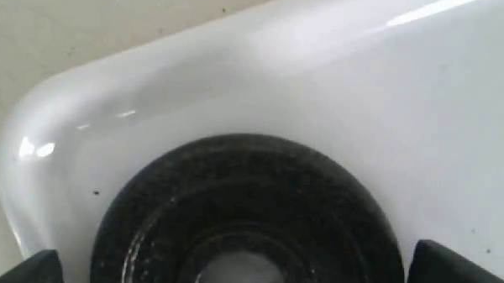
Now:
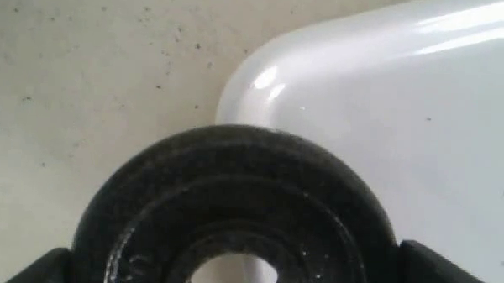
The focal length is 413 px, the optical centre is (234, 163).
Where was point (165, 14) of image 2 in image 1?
out of view
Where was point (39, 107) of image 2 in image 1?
out of view
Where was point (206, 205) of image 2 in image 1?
moved
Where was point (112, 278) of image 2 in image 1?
moved
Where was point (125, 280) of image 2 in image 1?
moved
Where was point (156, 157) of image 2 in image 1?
moved
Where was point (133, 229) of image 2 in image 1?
moved
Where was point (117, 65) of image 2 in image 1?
out of view
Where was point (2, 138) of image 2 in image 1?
out of view
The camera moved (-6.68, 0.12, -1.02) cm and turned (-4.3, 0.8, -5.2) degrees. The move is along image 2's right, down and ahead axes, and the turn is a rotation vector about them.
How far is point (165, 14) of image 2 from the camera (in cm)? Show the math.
Match in image 1: out of view, so can't triangulate
Estimated depth ≈ 13.6 cm
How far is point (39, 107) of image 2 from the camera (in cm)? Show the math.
Match in image 1: out of view, so can't triangulate
Estimated depth ≈ 14.6 cm
